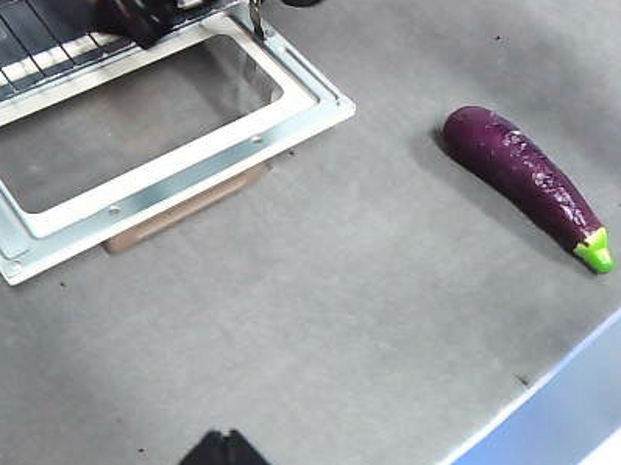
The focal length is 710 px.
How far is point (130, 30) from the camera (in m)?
0.49
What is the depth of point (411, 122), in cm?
60.0
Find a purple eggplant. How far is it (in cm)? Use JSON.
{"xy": [489, 145], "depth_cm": 55.9}
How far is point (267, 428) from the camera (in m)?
0.47
